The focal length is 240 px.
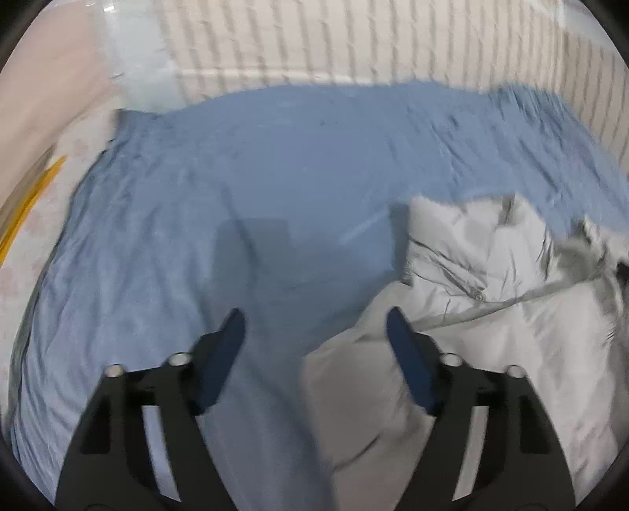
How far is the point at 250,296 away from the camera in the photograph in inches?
12.11

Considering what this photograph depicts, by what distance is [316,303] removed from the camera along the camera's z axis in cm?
29.2

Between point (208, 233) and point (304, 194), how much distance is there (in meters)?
0.177

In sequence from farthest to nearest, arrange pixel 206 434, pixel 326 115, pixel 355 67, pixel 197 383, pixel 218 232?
pixel 355 67, pixel 326 115, pixel 218 232, pixel 206 434, pixel 197 383

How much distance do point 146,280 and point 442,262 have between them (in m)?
0.445

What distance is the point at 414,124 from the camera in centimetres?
53.9

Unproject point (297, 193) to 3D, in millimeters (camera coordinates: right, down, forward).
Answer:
(-28, -107, 409)

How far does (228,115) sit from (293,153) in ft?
1.261

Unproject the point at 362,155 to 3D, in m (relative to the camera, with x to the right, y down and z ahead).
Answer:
(0.100, -0.206, 0.462)

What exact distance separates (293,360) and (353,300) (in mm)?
101

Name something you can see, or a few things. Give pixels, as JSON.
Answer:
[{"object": "jacket", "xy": [491, 315]}]

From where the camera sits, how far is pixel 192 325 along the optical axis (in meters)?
0.295

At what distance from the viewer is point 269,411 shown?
22.1 centimetres

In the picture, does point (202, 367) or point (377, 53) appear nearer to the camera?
point (202, 367)

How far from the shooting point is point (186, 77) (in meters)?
0.736

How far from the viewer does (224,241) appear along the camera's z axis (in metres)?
0.368

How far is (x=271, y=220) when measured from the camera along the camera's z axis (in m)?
0.378

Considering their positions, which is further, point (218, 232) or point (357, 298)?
point (218, 232)
